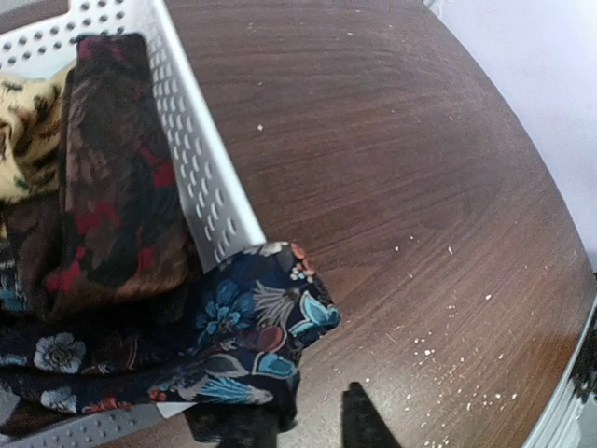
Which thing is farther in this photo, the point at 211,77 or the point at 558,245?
the point at 558,245

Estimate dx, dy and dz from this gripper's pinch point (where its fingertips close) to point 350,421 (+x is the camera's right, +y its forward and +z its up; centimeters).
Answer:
(1.0, -2.1, 0.4)

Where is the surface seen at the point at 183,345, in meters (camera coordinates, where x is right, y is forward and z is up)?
(-0.052, 0.120, -0.047)

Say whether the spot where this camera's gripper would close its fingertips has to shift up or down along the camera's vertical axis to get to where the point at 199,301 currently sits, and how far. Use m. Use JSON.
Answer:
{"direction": "up", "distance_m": 0.024}

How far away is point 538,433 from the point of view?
250 mm

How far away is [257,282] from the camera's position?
11.5 cm

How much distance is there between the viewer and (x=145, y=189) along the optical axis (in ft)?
0.40

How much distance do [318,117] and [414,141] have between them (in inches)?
4.45

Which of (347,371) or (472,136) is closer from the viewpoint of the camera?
(347,371)

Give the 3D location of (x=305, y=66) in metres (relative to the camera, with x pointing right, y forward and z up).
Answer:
(-0.001, 0.297, 0.174)

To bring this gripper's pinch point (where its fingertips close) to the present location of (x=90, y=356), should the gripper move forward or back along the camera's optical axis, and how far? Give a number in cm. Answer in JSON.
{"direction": "forward", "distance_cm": 1.9}

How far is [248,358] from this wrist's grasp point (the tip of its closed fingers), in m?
0.02

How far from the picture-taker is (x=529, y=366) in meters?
0.28

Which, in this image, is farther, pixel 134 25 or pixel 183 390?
pixel 134 25

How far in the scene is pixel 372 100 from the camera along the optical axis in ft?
1.03

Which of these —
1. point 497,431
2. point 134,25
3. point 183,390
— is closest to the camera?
point 183,390

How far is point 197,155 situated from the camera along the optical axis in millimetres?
143

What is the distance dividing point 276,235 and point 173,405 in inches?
5.71

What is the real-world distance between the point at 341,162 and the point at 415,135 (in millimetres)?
114

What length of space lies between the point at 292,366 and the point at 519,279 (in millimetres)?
335

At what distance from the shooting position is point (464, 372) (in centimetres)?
23.9

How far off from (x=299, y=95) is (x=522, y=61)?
0.54 meters

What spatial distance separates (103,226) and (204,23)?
282 mm

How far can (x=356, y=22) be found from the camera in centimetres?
37.6

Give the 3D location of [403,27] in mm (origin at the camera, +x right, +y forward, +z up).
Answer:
(161, 429, 342)

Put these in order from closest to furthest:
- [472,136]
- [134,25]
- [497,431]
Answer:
1. [134,25]
2. [497,431]
3. [472,136]

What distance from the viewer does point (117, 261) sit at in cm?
10.4
